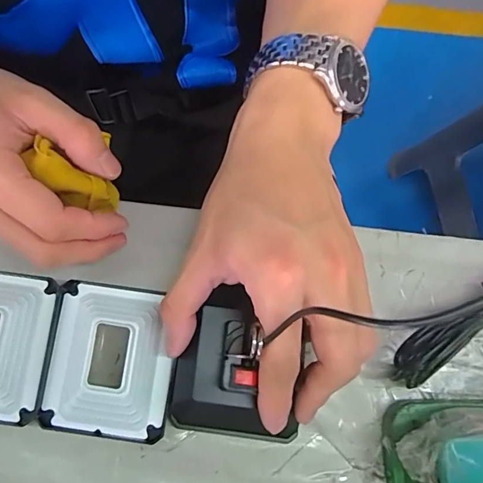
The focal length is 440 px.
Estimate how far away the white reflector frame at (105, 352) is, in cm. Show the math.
Edges: (125, 289), (101, 435)
Physical size: about 8.0 cm
Apparent size = sqrt((125 - 101)^2 + (435 - 289)^2) = 148 px
Distance = focal length * physical size / apparent size = 440 * 8.0 / 148 = 23.8 cm
